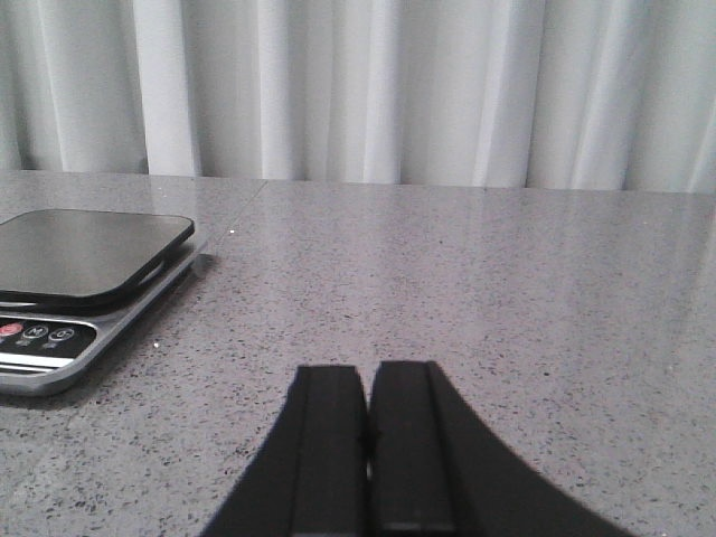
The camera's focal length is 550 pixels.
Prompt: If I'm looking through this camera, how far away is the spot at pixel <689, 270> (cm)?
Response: It's 45.3 centimetres away.

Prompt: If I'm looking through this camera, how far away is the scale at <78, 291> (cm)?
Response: It's 31.1 centimetres away.

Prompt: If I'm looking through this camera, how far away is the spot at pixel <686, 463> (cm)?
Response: It's 24.5 centimetres away.

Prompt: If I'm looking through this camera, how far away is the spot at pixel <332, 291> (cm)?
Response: It's 39.8 centimetres away.

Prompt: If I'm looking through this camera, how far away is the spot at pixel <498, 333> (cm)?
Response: It's 34.7 centimetres away.

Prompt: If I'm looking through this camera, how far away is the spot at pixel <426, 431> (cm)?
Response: It's 8.5 centimetres away.

